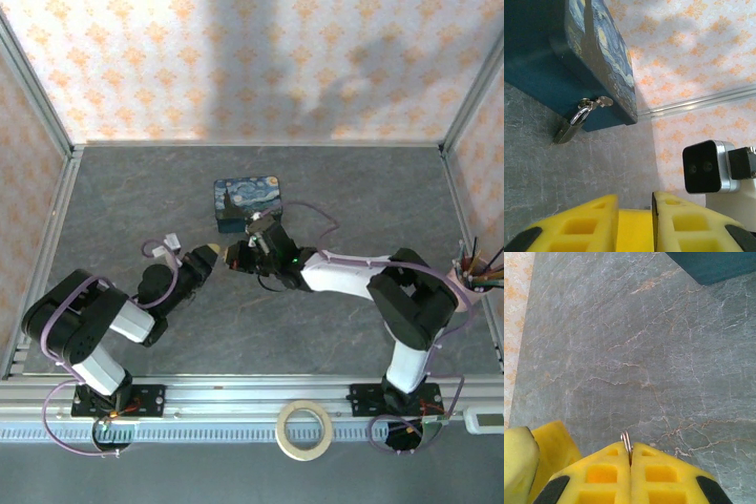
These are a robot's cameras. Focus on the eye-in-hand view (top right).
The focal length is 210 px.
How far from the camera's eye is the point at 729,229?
0.196ft

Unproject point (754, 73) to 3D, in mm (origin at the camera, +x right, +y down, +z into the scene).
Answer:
(455, -193, 739)

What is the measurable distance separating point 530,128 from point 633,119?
0.124 m

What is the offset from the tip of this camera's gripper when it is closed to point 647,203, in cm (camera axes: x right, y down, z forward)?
(4.4, 16.7, 44.5)

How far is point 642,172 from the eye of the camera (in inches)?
21.66

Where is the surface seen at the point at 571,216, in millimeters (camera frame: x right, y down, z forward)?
(-20, 31, 72)

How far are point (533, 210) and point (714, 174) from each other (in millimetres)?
154

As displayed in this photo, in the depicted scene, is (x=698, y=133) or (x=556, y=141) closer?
(x=556, y=141)

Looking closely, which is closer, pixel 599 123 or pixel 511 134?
pixel 511 134

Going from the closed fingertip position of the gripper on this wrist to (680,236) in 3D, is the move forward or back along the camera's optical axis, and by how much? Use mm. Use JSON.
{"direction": "back", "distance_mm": 36}

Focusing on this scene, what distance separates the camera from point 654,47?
0.612m

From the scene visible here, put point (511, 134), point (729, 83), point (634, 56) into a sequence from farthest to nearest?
1. point (729, 83)
2. point (634, 56)
3. point (511, 134)

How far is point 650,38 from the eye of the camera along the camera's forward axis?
1.916 feet

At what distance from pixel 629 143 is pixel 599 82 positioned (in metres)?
0.316

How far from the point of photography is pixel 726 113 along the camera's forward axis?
0.820 m

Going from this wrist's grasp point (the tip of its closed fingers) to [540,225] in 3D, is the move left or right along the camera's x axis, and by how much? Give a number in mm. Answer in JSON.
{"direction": "left", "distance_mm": 32}

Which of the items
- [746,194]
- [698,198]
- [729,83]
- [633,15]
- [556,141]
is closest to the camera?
[746,194]

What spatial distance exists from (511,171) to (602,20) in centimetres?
17.6

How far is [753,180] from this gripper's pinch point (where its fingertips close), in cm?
10.4

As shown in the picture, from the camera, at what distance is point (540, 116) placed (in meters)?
0.212

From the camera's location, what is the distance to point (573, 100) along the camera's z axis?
0.714 feet

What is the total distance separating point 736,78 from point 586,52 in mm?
746

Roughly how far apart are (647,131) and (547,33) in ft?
1.954

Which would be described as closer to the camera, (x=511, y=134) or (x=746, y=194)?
(x=746, y=194)

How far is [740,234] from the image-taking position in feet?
0.190

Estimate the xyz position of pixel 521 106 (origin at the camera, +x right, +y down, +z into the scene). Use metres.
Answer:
(-0.099, -0.018, 0.191)

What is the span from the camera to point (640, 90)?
76.3cm
